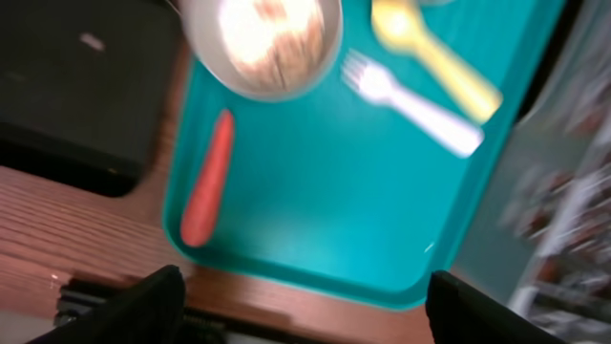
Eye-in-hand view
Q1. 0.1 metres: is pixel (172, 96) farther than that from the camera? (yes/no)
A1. Yes

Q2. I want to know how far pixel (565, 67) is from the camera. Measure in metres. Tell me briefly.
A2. Looks like 0.264 metres.

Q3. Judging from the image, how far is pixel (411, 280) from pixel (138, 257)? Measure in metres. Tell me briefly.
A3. About 0.299 metres, straight-line.

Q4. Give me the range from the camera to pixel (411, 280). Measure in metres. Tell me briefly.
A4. Estimated at 0.345 metres.

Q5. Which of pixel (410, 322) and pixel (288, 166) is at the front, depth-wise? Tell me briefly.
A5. Pixel (288, 166) sits closer.

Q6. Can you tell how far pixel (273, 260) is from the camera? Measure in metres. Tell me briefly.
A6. It's roughly 0.333 metres from the lens.

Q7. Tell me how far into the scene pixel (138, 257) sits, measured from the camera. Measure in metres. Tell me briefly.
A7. Roughly 0.331 metres.

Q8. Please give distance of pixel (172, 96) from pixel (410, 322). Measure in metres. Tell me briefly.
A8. About 0.356 metres.

